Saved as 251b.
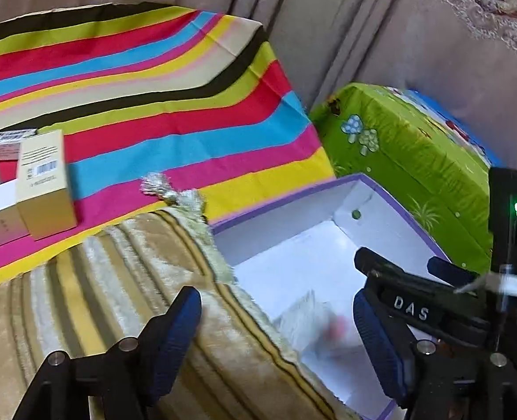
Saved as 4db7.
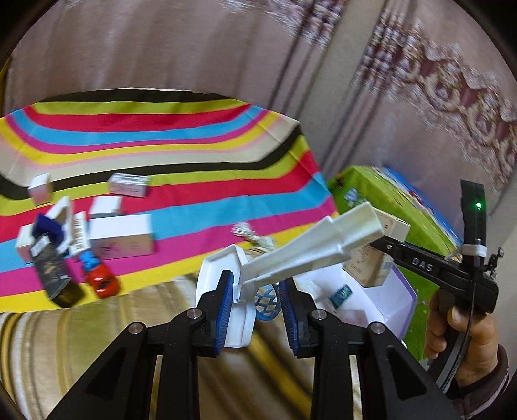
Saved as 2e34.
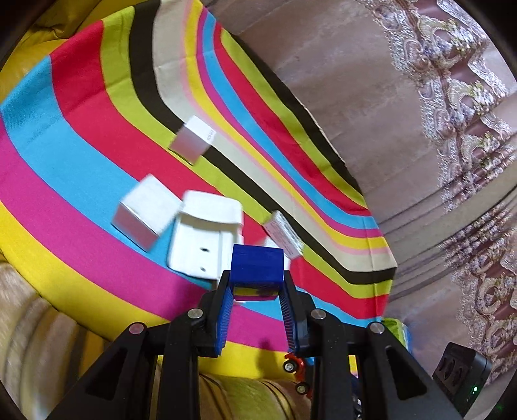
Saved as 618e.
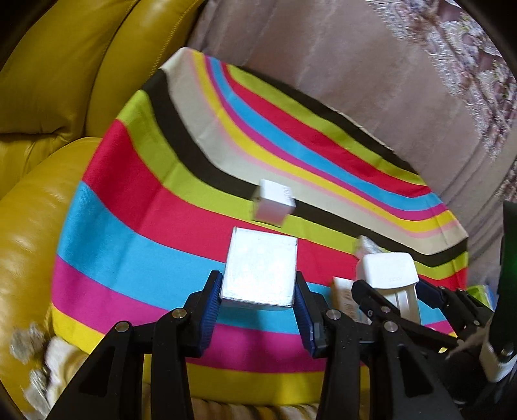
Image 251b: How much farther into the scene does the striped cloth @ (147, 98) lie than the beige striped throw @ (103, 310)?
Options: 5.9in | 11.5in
11.5in
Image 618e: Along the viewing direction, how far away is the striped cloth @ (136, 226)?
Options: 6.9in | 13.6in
6.9in
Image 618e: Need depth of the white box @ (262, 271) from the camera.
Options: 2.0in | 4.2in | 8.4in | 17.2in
4.2in
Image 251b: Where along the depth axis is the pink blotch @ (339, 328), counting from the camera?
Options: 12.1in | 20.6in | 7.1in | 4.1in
12.1in
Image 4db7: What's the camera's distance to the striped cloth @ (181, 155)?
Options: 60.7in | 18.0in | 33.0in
18.0in
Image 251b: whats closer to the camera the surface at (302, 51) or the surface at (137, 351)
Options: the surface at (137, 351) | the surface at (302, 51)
the surface at (137, 351)
